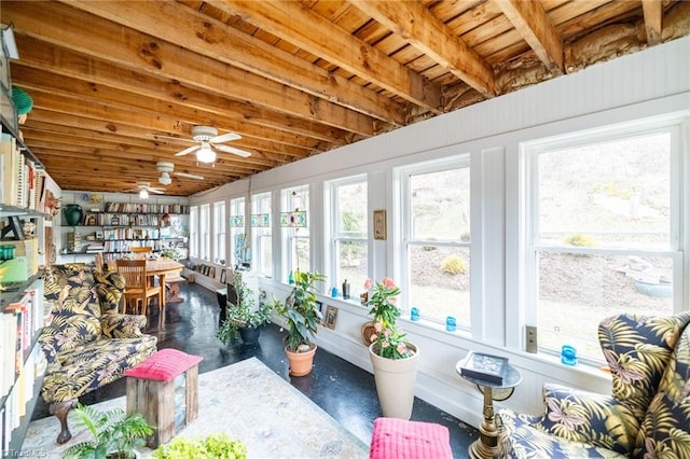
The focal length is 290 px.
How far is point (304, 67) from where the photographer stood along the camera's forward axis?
6.53 ft

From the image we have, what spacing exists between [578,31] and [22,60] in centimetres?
318

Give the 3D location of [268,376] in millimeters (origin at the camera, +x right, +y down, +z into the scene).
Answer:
(-746, 1444, 2852)

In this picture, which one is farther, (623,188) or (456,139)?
(456,139)

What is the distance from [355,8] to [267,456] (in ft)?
8.88

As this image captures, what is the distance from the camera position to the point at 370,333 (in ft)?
9.74

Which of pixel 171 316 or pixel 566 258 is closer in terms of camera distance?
pixel 566 258

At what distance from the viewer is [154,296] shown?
589 cm

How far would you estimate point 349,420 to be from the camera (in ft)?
7.28

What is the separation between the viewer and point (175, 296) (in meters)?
5.86

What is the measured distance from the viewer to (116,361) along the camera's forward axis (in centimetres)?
228

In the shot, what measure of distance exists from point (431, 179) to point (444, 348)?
1.47 m

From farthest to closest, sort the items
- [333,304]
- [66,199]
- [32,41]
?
[66,199]
[333,304]
[32,41]

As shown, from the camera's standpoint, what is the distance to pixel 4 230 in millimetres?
1742

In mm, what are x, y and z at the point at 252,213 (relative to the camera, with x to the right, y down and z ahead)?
(-1697, -288, 5348)

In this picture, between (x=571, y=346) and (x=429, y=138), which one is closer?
(x=571, y=346)

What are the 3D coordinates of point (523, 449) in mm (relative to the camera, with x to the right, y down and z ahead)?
(766, 946, 1247)

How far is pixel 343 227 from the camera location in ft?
11.8

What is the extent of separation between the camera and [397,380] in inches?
83.3

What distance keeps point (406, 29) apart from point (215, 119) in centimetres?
206

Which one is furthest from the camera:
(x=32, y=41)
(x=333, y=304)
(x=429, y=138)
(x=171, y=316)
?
(x=171, y=316)

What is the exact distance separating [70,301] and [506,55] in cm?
402

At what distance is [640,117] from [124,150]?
4.65 m
